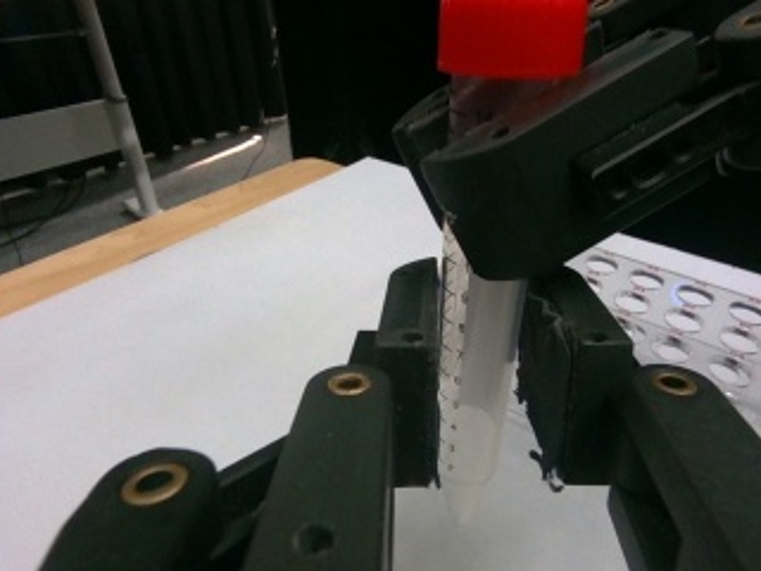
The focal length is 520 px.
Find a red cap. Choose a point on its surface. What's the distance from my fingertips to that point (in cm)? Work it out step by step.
Where the fingertips would meet: pixel (476, 320), depth ~ 11.4 cm
Red cap: pixel (507, 39), depth ~ 6.9 cm
Forward = object depth - fingertip depth = 6.9 - 11.4 = -4.5 cm
Right of the fingertips ~ 0.0 cm
Down from the fingertips ~ -4.0 cm
Distance = sqrt(forward**2 + right**2 + down**2) = sqrt((-4.5)**2 + 0.0**2 + (-4.0)**2) = 6.0 cm
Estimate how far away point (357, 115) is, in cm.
142.6
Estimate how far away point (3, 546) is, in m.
0.213
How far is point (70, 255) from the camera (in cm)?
43.3
